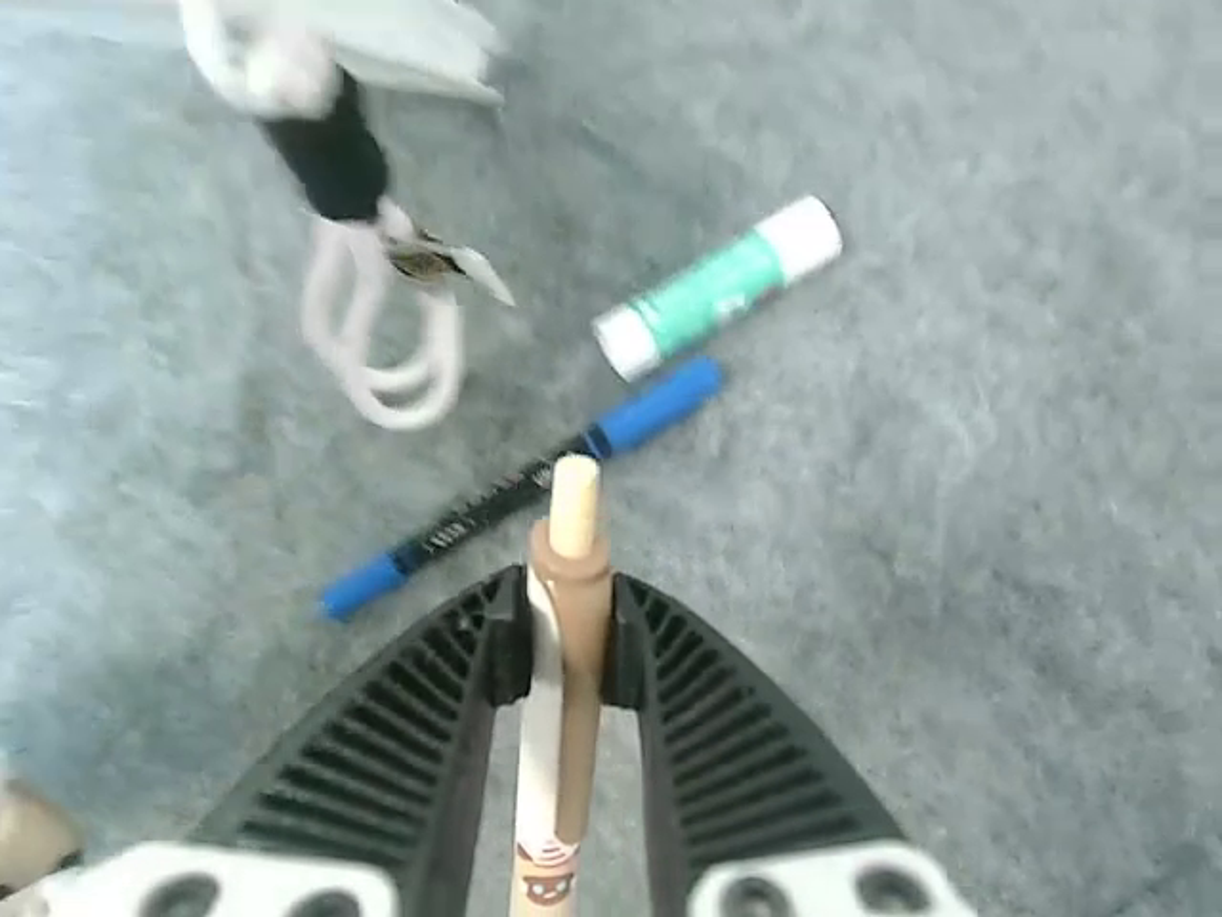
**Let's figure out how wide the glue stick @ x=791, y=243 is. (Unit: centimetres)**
approx. 2.0 centimetres

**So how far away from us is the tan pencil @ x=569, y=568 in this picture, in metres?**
approx. 0.120 metres

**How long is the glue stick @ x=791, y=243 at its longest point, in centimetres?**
approx. 8.4 centimetres

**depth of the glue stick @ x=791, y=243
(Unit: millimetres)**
approx. 269 millimetres

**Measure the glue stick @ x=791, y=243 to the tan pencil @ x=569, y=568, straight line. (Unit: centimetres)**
approx. 18.0 centimetres

